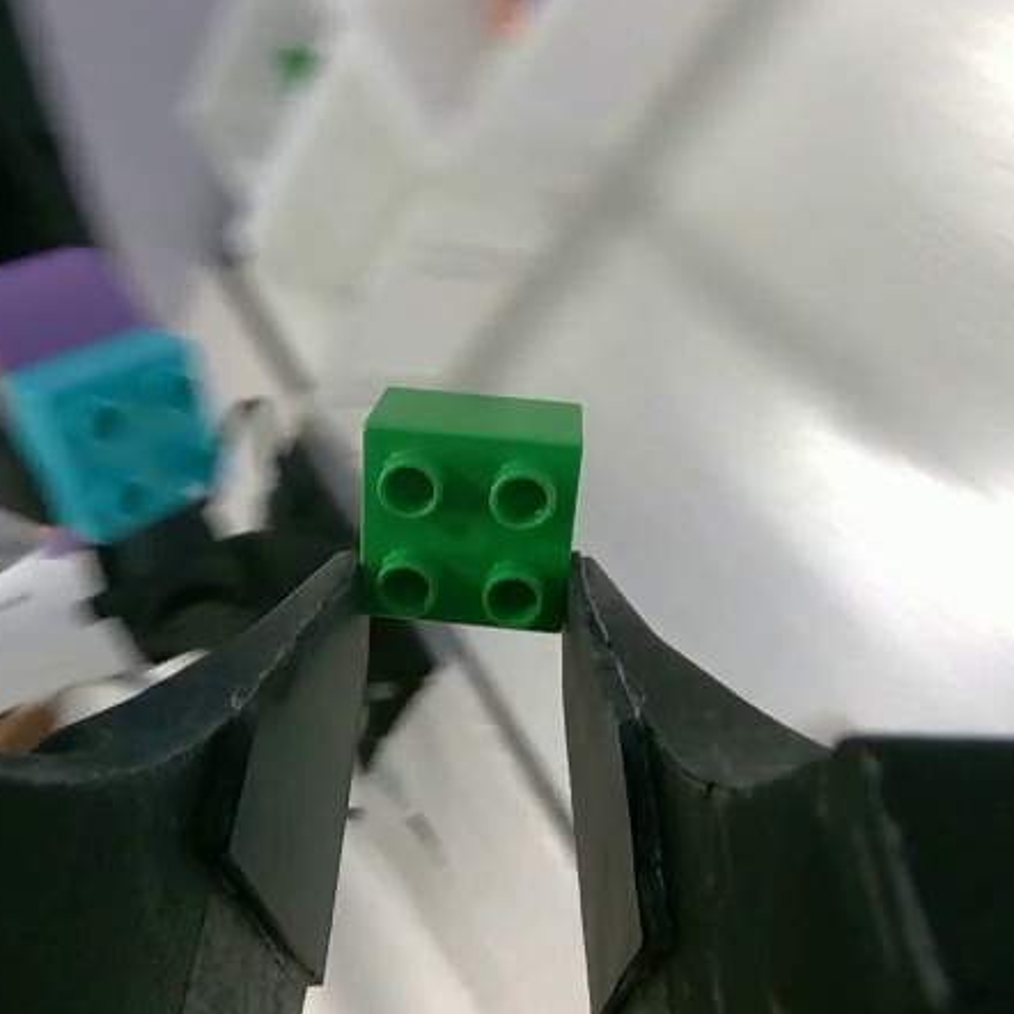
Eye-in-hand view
[request] If the items were listed from top to bottom as they appear in the image, would the purple brick @ column 33, row 308 come before the small green plastic brick @ column 471, row 478?
[reply] Yes
[request] Sweeping your eyes across from the right edge, would the purple brick @ column 33, row 308 be seen before or after the midpoint?
[reply] After
[request] From the camera, which is not to the left of the other, the purple brick @ column 33, row 308 or the small green plastic brick @ column 471, row 478?
[reply] The small green plastic brick
